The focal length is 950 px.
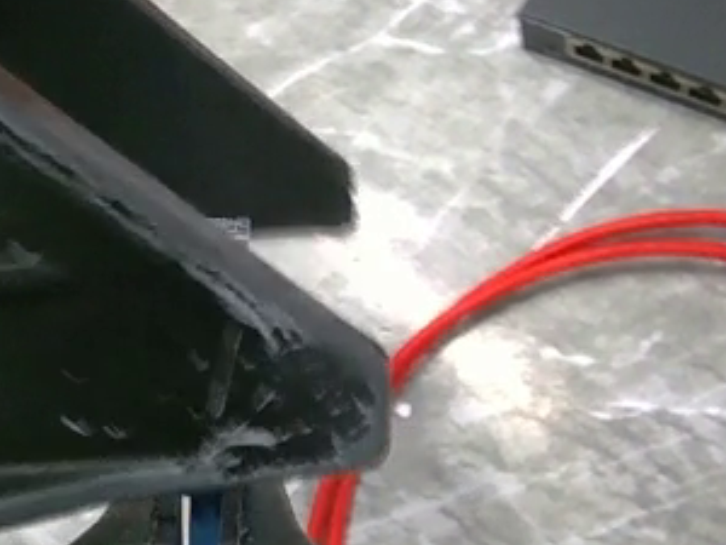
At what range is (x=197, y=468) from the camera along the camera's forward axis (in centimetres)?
9.1

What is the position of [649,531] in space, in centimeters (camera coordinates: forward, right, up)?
(32.9, 9.6, -8.8)

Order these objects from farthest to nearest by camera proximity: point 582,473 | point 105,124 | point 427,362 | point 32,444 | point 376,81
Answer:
1. point 376,81
2. point 427,362
3. point 582,473
4. point 105,124
5. point 32,444

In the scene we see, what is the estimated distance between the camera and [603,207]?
366 mm

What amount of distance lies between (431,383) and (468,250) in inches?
2.09

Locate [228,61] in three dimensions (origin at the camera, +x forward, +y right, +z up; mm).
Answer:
(420, -59, 92)

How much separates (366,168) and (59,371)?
311 mm

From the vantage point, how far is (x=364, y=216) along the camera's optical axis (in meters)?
0.385

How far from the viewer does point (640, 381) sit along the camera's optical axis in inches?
13.56

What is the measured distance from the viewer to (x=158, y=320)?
0.085 meters

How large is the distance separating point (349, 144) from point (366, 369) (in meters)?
0.311

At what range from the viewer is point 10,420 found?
86mm

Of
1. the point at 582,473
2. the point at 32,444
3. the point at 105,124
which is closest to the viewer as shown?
the point at 32,444

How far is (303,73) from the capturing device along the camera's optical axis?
1.347 feet

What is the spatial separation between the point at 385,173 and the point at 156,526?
0.297 m

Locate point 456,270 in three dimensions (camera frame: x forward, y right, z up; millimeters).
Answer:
(370, 34, 0)

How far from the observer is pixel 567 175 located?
0.372 m

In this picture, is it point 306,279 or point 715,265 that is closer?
point 715,265

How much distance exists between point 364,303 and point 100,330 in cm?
29.1

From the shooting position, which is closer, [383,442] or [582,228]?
[383,442]

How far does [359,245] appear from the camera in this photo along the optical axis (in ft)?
1.253

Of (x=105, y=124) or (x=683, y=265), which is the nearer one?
(x=105, y=124)
